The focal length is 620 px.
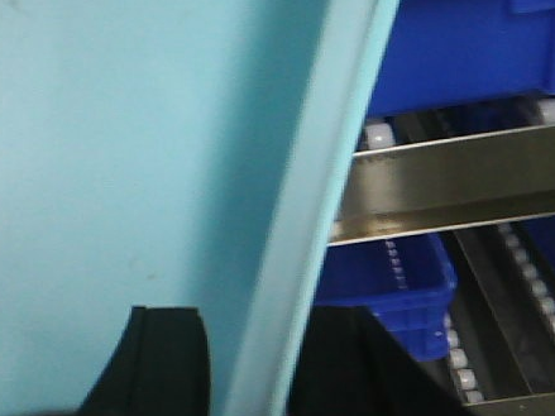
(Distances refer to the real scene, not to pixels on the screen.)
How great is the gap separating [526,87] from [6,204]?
42.2 centimetres

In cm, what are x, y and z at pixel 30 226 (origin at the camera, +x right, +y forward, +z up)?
(-7.9, 19.8, -0.6)

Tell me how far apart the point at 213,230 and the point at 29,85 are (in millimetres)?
72

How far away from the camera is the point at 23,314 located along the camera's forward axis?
19.8 centimetres

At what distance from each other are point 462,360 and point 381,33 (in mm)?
898

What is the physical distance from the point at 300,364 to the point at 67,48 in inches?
4.95

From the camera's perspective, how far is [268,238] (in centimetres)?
14.3

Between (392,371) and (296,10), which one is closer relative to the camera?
(392,371)

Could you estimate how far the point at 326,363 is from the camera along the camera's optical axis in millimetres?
96

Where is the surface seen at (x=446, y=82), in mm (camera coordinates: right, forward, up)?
(132, 494, 98)

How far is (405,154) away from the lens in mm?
495

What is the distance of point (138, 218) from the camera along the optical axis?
190mm

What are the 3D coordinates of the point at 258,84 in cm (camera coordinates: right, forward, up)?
(-0.5, 17.1, 3.4)

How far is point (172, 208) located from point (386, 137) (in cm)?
34.6

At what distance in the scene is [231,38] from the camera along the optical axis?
0.567ft

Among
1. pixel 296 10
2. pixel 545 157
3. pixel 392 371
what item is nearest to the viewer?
pixel 392 371

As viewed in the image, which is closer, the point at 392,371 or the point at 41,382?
the point at 392,371

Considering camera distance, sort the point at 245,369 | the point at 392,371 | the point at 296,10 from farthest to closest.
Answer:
the point at 296,10
the point at 245,369
the point at 392,371

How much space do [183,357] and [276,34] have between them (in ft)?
0.331

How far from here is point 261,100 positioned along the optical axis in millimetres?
171

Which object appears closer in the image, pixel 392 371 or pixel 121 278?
pixel 392 371

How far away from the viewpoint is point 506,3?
1.471 ft

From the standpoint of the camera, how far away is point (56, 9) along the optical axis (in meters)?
0.178
